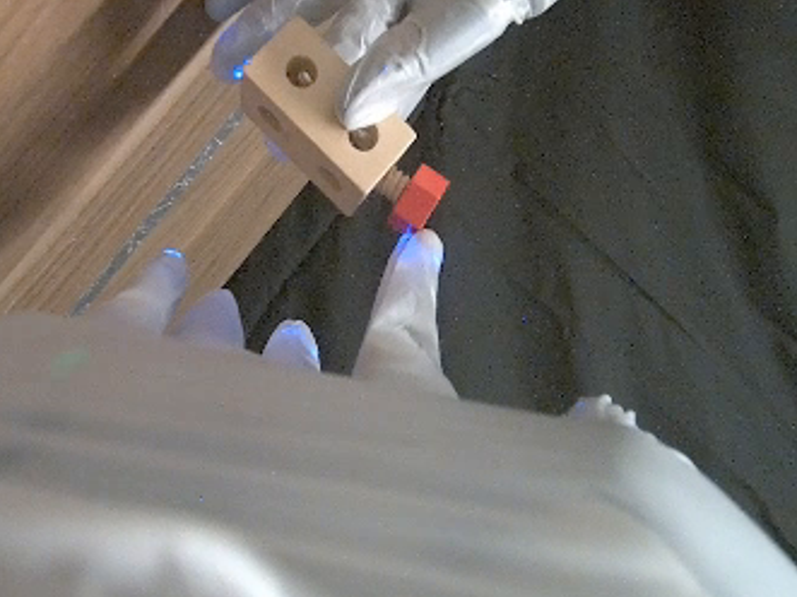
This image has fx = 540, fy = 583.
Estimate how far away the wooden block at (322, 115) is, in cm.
19.3
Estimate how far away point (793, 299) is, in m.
0.623
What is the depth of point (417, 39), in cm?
19.0
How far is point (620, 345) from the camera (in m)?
0.613
